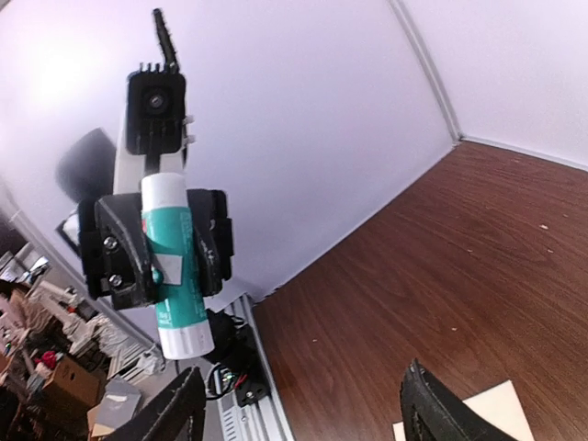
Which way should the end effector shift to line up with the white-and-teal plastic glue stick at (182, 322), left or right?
The answer is left.
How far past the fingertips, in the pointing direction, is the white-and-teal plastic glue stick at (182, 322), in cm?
About 2.8 cm, forward only.
